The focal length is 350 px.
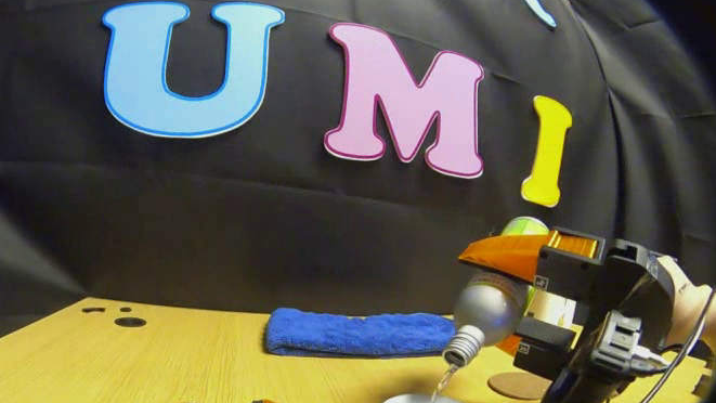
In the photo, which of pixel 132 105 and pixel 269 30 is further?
pixel 269 30

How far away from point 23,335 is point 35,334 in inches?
0.80

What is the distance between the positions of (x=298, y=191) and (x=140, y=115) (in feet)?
1.04

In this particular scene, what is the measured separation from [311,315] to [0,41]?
905 millimetres

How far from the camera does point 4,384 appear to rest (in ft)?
0.45

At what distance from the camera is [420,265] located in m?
0.72

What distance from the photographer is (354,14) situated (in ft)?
2.09

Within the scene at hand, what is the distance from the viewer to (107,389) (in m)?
0.21

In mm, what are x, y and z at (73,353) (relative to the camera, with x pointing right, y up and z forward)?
(-319, -204, 258)

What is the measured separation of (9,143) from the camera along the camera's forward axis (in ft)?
1.23

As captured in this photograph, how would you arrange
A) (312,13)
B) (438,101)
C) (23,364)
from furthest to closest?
(438,101) → (312,13) → (23,364)

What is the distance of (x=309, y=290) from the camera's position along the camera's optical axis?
63.5cm

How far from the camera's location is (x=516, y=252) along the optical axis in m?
0.26

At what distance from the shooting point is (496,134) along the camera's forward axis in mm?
774

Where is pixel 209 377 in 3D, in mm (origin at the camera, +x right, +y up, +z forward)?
(-150, -223, 306)

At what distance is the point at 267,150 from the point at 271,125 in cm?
5.2

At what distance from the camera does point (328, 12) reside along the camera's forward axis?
2.022ft

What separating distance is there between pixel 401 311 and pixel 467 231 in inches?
9.71

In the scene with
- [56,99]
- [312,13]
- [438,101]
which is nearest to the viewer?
[56,99]

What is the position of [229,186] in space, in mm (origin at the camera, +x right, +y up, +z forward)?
(-219, 31, 560)

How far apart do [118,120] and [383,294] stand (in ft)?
2.08

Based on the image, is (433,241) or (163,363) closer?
(163,363)
